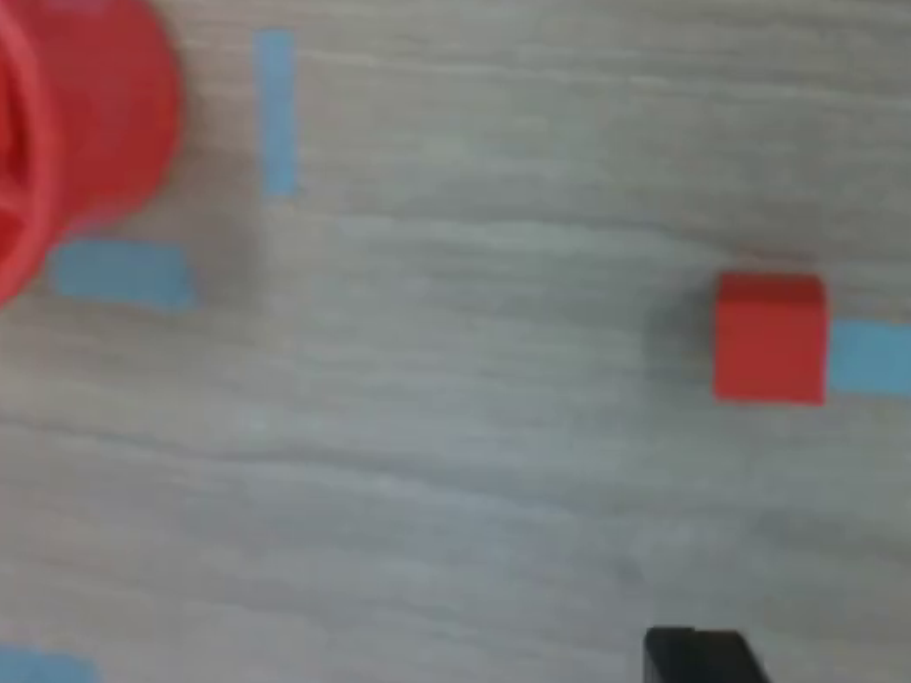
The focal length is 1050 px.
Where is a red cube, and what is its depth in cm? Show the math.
Location: (773, 315)
Opposite edges: (715, 336), (826, 340)
Size in the image = sqrt((826 - 715)^2 + (340 - 336)^2) = 111 px
True size ≈ 2.5 cm
Distance = focal length * true size / size in the image = 1050 * 2.5 / 111 = 23.6 cm
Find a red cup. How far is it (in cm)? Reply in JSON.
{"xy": [82, 45], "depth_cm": 23.6}
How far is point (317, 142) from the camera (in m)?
0.28
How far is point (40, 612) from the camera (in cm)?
36.2
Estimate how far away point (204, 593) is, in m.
0.34
